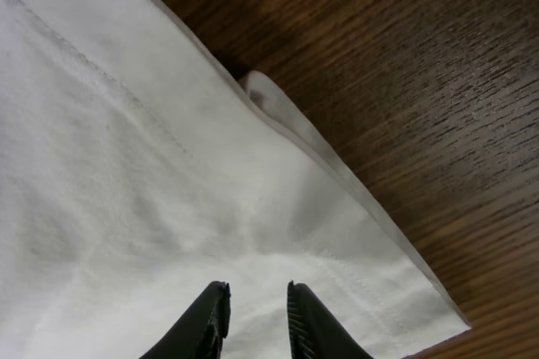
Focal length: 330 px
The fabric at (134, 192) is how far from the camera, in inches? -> 4.2 inches
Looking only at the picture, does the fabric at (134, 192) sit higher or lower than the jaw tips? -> higher
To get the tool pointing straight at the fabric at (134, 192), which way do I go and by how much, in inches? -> 1.6 inches left, 0.9 inches up
